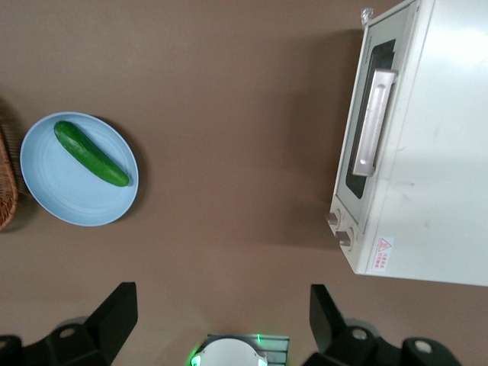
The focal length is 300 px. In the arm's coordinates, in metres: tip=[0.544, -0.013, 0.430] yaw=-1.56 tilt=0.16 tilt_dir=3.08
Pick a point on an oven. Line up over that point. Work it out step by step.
Oven: pixel (434, 152)
Where the gripper would land: (245, 146)
Error right in the image ≈ 0.238 m
Error up in the image ≈ 0.023 m, after correcting for the viewing angle (in raw pixels, the point is below the landing spot)
Image right, in the arm's axes = (cos(yaw), sin(yaw)) = (cos(-1.56), sin(-1.56)) = (0.011, -1.000)
Image up, in the arm's axes = (-sin(yaw), cos(yaw)) = (1.000, 0.011)
Move = error right × image right + error up × image up = 0.238 × (0.011, -1.000) + 0.023 × (1.000, 0.011) = (0.026, -0.238) m
New position = tip + move = (0.544, -0.013) + (0.026, -0.238) = (0.570, -0.251) m
Distance to move = √(0.026² + (-0.238)²) = 0.239 m
Already lined up (within 0.02 m)? 0.239 ≥ 0.02, so no
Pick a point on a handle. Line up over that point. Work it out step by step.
Handle: pixel (374, 123)
Where the gripper would land: (245, 146)
Error right in the image ≈ 0.168 m
Error up in the image ≈ 0.058 m
Image right, in the arm's axes = (cos(yaw), sin(yaw)) = (cos(-1.56), sin(-1.56)) = (0.011, -1.000)
Image up, in the arm's axes = (-sin(yaw), cos(yaw)) = (1.000, 0.011)
Move = error right × image right + error up × image up = 0.168 × (0.011, -1.000) + 0.058 × (1.000, 0.011) = (0.060, -0.167) m
New position = tip + move = (0.544, -0.013) + (0.060, -0.167) = (0.604, -0.180) m
Distance to move = √(0.060² + (-0.167)²) = 0.177 m
Already lined up (within 0.02 m)? 0.177 ≥ 0.02, so no
